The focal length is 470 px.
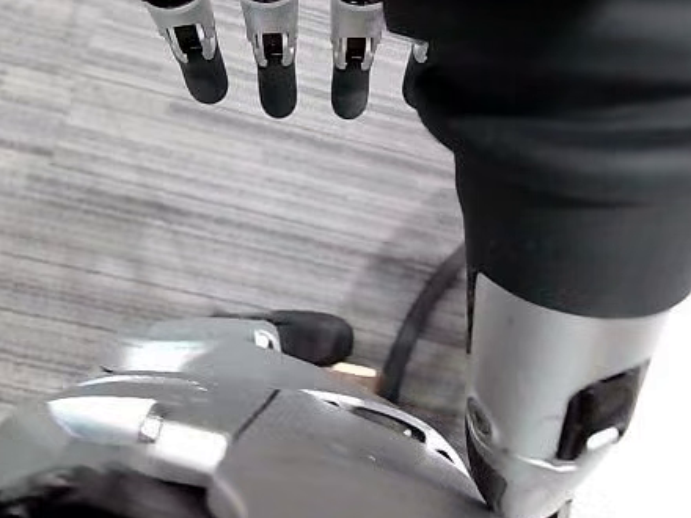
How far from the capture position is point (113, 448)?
9.4 centimetres

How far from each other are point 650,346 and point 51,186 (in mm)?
615

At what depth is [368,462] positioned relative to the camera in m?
0.101

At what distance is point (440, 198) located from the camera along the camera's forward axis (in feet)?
1.947

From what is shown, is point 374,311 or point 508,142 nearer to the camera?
point 508,142

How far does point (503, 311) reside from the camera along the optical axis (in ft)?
0.229

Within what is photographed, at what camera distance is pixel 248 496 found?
0.266ft

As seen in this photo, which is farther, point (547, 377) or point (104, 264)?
point (104, 264)

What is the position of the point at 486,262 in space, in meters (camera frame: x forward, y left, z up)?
(0.068, -0.020, 0.000)

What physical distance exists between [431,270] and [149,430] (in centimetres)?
50.5

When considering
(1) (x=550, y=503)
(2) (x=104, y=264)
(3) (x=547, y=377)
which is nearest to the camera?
(3) (x=547, y=377)

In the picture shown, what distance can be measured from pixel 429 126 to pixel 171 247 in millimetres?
527

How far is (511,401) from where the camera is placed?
7.8cm

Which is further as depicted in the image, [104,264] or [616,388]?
[104,264]

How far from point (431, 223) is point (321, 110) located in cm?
19.8

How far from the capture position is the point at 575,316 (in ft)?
0.211

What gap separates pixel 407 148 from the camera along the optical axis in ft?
1.958

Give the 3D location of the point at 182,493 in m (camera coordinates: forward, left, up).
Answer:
(0.086, 0.029, -0.042)

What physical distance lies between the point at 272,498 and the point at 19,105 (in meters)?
0.638

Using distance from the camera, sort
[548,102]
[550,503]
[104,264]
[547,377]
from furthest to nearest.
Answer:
[104,264], [550,503], [547,377], [548,102]

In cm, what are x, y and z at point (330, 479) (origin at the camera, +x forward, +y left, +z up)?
(9.2, 0.3, -4.1)

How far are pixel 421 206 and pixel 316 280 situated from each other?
0.160 metres

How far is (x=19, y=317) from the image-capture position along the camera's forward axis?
51.5cm
